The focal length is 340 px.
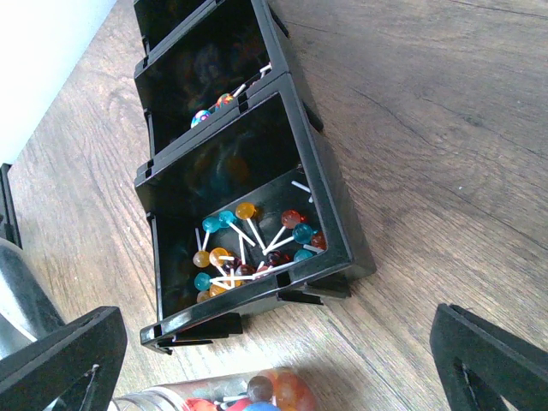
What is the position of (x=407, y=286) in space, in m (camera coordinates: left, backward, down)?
(-0.081, -0.201, 0.049)

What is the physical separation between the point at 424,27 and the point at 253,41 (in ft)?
0.471

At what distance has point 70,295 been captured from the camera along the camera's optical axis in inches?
16.10

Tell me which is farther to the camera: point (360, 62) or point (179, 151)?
point (360, 62)

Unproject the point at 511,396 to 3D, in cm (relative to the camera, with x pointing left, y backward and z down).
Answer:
(-4.6, -6.4, 3.7)

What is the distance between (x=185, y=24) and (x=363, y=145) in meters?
0.184

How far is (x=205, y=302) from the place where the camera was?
18.0cm

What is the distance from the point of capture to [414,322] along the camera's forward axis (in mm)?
193

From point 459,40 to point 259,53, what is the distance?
0.170 metres

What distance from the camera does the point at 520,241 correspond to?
0.176 meters

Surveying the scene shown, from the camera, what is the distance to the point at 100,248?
40.2cm

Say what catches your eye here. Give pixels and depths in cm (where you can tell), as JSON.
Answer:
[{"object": "candies", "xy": [274, 392], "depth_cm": 19.3}, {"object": "clear jar", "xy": [170, 400]}]

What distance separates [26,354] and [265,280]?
0.356 ft

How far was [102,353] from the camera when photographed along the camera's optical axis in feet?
0.275

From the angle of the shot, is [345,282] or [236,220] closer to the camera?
[345,282]

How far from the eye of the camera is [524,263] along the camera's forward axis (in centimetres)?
17.3

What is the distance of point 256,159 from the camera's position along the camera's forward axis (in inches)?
9.94

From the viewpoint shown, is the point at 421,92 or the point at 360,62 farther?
the point at 360,62
